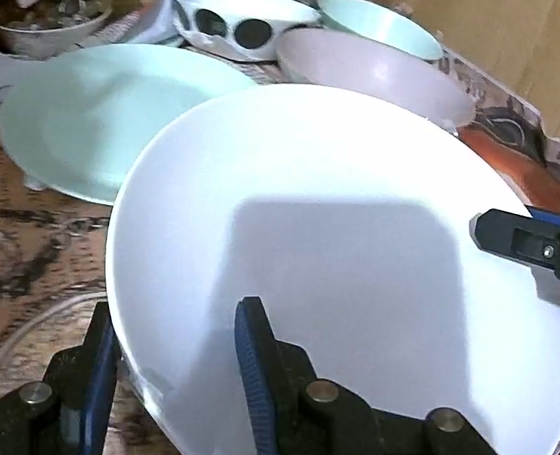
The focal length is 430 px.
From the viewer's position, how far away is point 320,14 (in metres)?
0.376

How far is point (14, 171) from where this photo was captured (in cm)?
20.7

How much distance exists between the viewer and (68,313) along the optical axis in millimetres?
162

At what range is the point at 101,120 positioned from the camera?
25.5cm

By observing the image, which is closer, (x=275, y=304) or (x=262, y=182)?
(x=275, y=304)

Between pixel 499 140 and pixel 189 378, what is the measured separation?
1.322 ft

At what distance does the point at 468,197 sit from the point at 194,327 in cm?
14.7

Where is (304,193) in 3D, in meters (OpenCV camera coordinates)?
(0.011, -0.015, 0.186)

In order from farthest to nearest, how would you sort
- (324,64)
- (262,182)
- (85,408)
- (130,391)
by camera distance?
(324,64), (262,182), (130,391), (85,408)

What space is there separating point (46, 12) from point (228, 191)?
0.777 ft

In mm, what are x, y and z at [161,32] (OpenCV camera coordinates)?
(-99, -174, 341)

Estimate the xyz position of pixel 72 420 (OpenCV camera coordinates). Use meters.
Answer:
(-0.038, 0.038, 0.069)

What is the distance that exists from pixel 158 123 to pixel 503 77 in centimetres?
40.3

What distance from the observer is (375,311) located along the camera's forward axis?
16.8 centimetres

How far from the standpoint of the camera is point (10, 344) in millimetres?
143

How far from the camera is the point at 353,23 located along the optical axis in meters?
0.439

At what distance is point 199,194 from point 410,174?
106 mm

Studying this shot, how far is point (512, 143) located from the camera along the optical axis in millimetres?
410

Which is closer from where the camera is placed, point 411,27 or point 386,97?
point 386,97

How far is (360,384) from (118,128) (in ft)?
0.685

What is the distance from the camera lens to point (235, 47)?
0.332 meters

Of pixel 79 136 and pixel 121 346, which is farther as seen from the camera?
pixel 79 136

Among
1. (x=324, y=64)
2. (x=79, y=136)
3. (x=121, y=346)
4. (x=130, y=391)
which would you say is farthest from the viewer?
(x=324, y=64)
